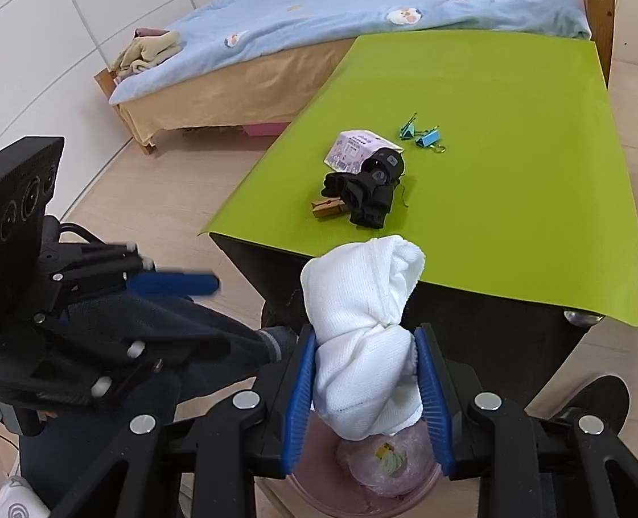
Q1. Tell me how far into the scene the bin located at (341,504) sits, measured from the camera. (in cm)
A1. Maybe 36.5 cm.

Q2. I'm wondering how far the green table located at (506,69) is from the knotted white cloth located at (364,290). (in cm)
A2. About 49.7 cm, straight-line.

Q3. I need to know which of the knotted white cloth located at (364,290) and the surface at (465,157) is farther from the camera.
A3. My answer is the surface at (465,157).

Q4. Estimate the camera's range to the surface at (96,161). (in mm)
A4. The surface at (96,161) sits about 1778 mm away.

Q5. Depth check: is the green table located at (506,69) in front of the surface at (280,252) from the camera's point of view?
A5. no

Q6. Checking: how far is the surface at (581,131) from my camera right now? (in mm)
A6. Somewhere near 300 mm.

